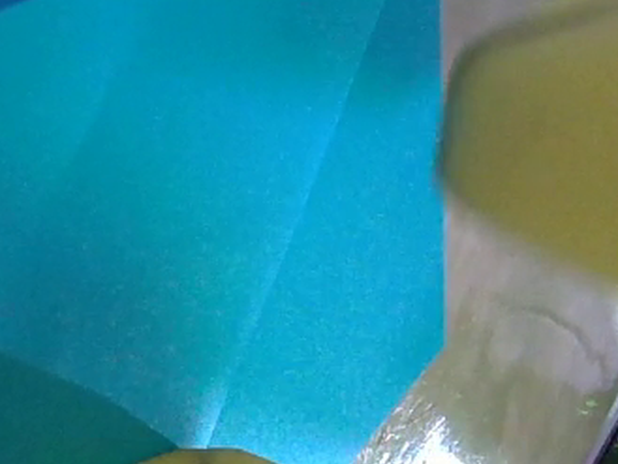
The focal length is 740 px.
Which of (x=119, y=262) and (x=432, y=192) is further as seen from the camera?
(x=432, y=192)

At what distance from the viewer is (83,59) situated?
6.7 cm

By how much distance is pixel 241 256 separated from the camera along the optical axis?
94 mm

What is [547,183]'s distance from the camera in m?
0.067

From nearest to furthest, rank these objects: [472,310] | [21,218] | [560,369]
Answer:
[21,218] < [472,310] < [560,369]

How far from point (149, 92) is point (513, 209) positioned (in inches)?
1.47

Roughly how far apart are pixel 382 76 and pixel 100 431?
6.6 cm

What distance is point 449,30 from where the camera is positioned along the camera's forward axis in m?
0.129

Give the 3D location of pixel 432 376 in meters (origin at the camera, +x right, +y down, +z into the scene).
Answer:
(0.025, 0.030, 0.159)

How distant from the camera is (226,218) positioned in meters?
0.090

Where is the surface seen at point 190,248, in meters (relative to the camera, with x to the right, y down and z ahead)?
(-0.014, 0.002, 0.086)

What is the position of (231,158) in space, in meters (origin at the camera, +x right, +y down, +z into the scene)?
(-0.009, -0.009, 0.088)

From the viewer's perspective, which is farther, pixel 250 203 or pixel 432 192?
pixel 432 192

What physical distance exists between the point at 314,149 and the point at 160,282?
0.031 metres

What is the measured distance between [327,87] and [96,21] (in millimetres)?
41

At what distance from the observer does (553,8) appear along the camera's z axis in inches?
3.19

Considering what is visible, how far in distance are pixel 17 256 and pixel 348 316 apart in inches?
2.59

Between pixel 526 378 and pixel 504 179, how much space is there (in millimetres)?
160

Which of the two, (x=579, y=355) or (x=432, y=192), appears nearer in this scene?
(x=432, y=192)

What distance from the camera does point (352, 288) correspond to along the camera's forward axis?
0.121 meters

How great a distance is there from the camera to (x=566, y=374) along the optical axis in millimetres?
255

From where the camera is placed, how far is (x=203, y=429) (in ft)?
0.314

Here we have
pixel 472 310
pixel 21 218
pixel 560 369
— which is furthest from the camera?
pixel 560 369
